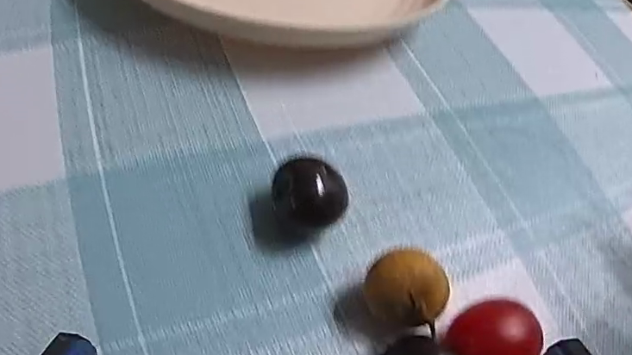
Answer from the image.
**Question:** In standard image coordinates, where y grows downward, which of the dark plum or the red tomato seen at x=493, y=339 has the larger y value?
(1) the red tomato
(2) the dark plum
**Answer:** (1) the red tomato

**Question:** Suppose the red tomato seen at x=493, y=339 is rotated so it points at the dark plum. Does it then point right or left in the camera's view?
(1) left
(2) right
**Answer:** (1) left

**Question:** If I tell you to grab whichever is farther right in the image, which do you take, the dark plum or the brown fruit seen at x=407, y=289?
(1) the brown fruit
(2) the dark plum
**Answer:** (1) the brown fruit

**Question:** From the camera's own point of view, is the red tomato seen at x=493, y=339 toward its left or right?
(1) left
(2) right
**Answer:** (2) right

